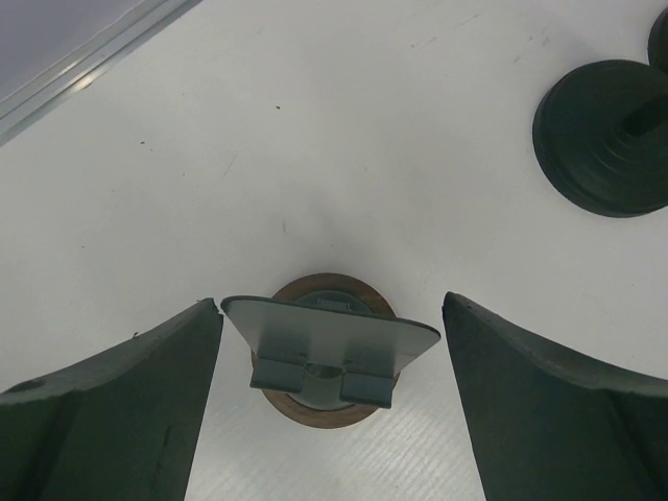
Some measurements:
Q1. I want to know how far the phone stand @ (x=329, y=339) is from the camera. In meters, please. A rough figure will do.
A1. 0.15 meters

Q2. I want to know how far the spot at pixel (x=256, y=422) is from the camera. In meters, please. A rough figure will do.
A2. 0.25 meters

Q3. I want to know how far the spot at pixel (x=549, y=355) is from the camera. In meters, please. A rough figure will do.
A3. 0.09 meters

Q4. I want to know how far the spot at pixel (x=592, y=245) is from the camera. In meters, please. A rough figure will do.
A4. 0.27 meters

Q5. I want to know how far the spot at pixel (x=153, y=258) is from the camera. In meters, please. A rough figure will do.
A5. 0.27 meters

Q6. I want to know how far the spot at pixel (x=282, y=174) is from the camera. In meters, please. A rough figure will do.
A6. 0.28 meters

